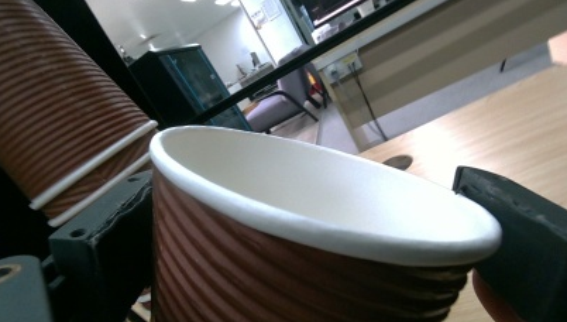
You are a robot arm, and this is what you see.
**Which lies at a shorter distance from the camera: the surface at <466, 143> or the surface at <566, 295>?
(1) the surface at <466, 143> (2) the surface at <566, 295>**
2

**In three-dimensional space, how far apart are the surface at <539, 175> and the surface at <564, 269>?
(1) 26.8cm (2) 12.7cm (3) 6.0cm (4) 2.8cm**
1

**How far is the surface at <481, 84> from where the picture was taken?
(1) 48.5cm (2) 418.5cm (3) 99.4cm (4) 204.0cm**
4

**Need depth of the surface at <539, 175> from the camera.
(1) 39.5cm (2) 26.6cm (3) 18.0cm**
2

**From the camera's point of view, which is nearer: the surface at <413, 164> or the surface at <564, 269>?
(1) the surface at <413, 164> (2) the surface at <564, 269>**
2

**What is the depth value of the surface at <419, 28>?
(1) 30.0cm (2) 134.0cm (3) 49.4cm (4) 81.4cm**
2

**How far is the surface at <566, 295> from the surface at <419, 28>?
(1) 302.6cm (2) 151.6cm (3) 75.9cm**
2

